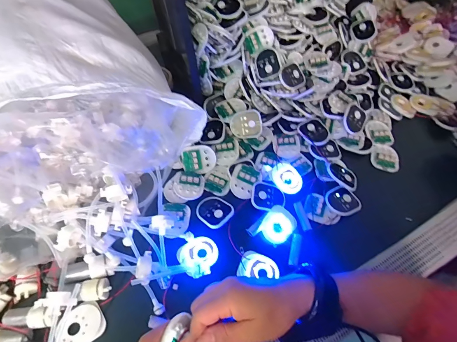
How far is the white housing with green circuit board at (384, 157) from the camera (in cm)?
55.4
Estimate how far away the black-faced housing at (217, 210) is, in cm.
46.9
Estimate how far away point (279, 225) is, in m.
0.456
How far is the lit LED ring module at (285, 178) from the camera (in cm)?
50.3
